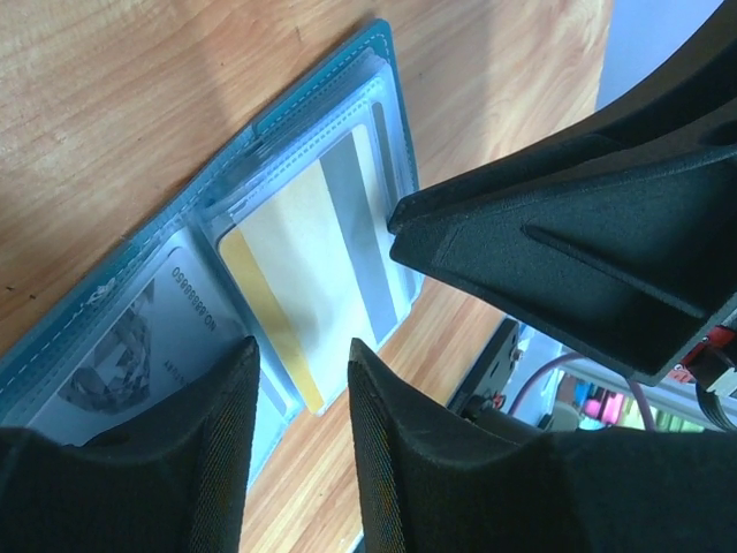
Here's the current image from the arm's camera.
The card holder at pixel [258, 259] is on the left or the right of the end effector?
Left.
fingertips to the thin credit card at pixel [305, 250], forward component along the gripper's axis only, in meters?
0.019 meters.
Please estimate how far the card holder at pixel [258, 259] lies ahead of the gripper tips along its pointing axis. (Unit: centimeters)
0.8 centimeters.
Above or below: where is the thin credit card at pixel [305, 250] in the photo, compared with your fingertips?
Above.
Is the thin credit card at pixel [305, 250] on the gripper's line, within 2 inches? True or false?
True.
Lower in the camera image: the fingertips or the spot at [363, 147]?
The fingertips.
